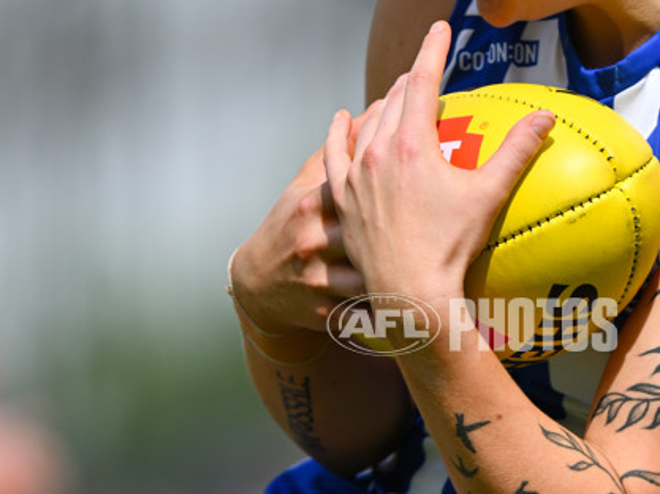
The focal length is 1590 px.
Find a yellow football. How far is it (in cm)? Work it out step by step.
Position in the image: (556, 217)
Opposite edges: (550, 87), (565, 347)
Apparent size = √((565 - 550)² + (347 - 87)²) = 260 px
Physical size ≈ 16.0 cm
Distance = focal length · physical size / apparent size = 1590 · 16.0 / 260 = 97.8 cm
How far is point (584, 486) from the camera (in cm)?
94.8
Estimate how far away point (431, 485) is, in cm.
121.4
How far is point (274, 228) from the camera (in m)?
1.091
